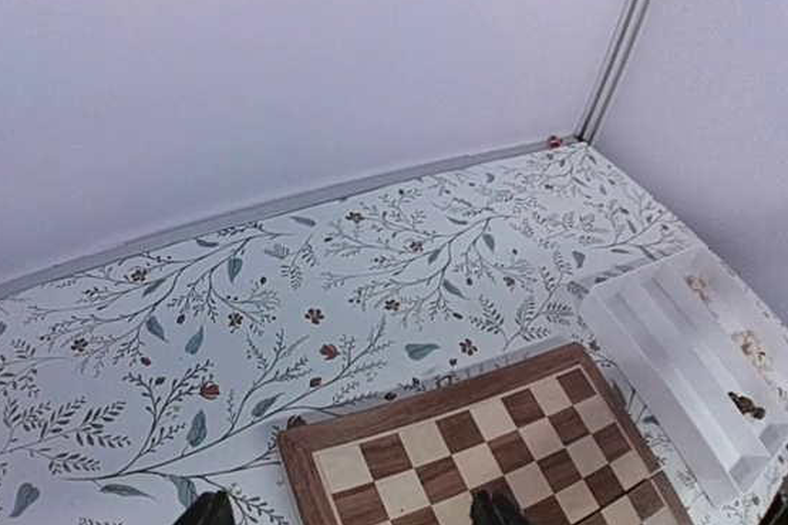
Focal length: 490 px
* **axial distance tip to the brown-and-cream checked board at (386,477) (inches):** 6.2
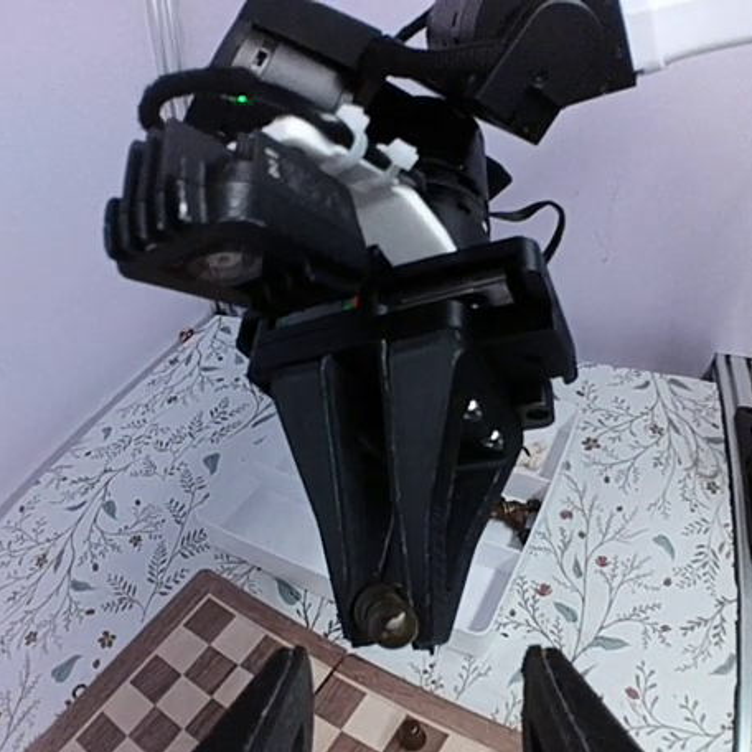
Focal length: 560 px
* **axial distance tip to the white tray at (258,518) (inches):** 12.7
